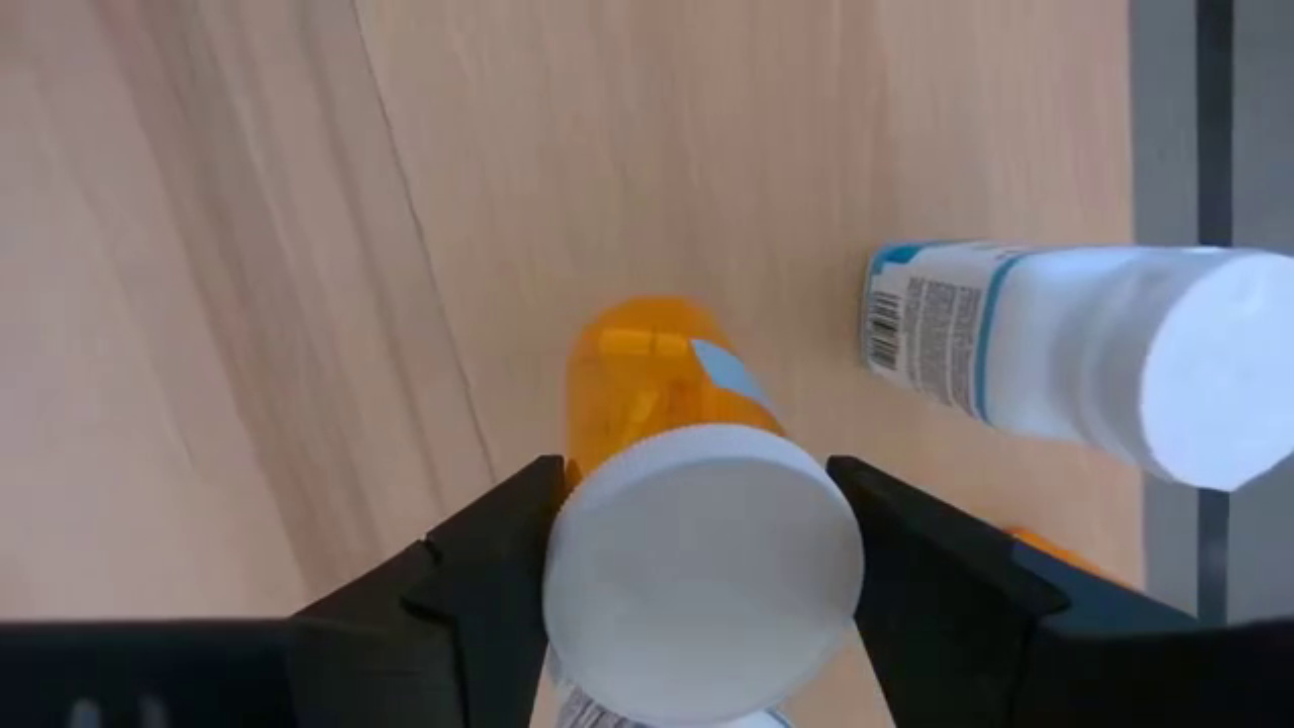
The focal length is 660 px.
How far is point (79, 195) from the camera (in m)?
0.182
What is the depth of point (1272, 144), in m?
1.054
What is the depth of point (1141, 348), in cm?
9.8
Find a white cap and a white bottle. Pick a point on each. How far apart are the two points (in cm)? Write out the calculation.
White cap: pixel (702, 579), depth ≈ 8.4 cm
White bottle: pixel (1106, 346), depth ≈ 10.4 cm
Offset in the image plane ≈ 7.3 cm
Depth offset = 10.4 - 8.4 = 2.0 cm
Distance = √(offset in the image plane² + depth offset²) = √(7.3² + 2.0²) = 7.6 cm
